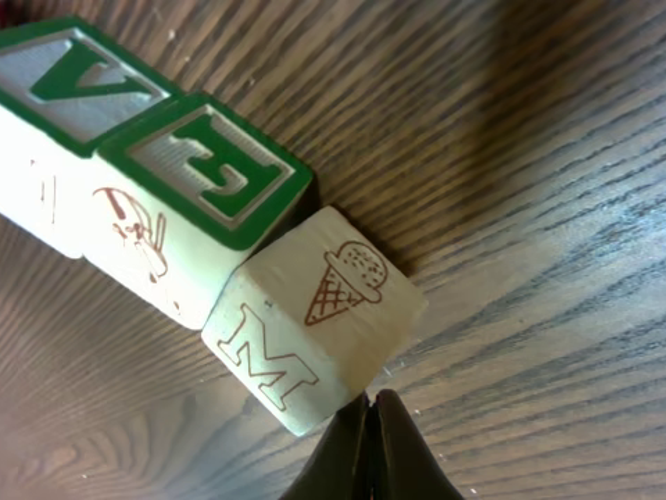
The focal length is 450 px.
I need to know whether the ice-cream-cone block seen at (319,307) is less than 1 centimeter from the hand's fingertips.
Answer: no
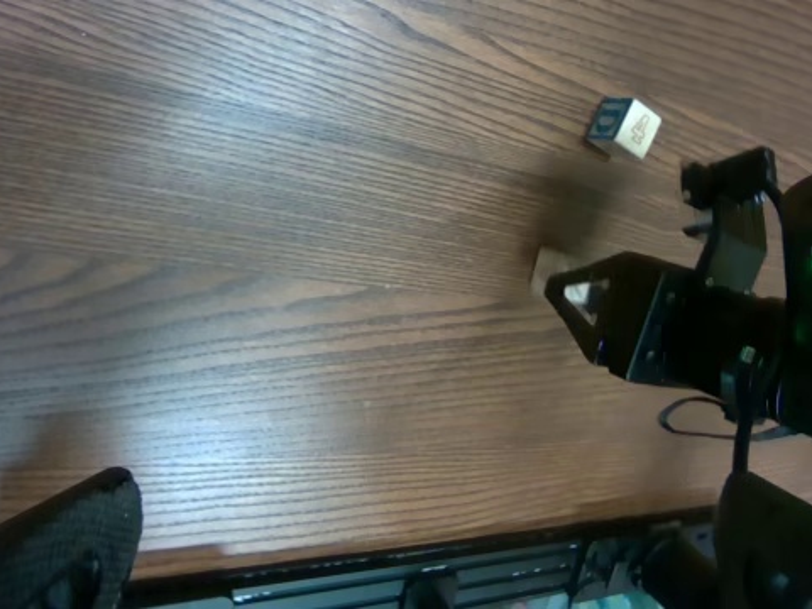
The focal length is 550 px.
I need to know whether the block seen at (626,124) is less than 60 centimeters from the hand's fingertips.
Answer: yes
